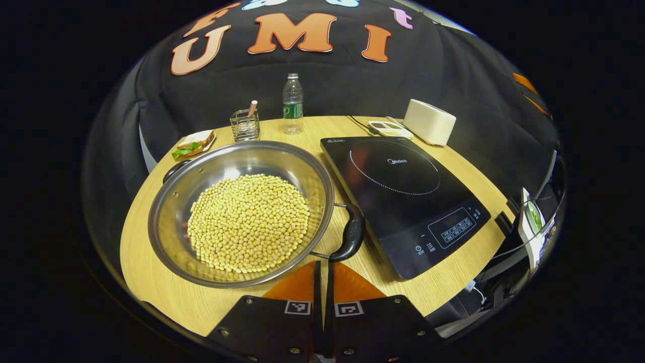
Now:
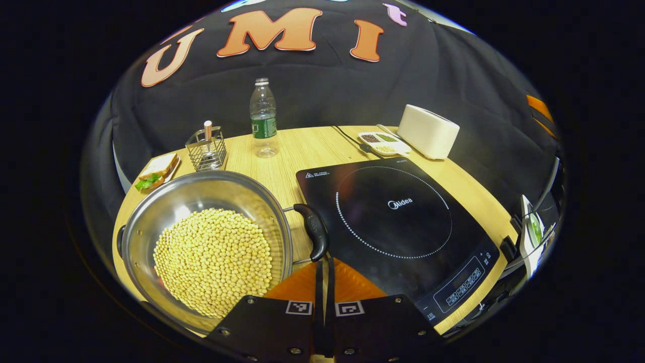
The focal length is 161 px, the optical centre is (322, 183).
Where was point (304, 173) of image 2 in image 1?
[326, 139]
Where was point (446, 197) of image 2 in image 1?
[436, 164]
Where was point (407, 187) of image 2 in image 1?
[403, 154]
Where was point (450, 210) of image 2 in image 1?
[438, 172]
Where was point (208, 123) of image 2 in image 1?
[255, 102]
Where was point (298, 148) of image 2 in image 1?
[319, 129]
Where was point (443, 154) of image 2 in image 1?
[442, 140]
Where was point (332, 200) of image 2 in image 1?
[347, 158]
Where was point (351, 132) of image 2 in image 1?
[362, 120]
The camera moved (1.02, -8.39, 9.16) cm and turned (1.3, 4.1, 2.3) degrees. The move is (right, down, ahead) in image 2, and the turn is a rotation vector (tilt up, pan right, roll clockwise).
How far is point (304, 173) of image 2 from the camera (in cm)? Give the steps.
Same point in image 1: (326, 139)
Lens distortion: too large to triangulate
Depth by eye ≈ 26.8 cm
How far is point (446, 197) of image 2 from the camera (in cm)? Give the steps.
Same point in image 1: (436, 164)
Lens distortion: too large to triangulate
Depth by eye ≈ 23.8 cm
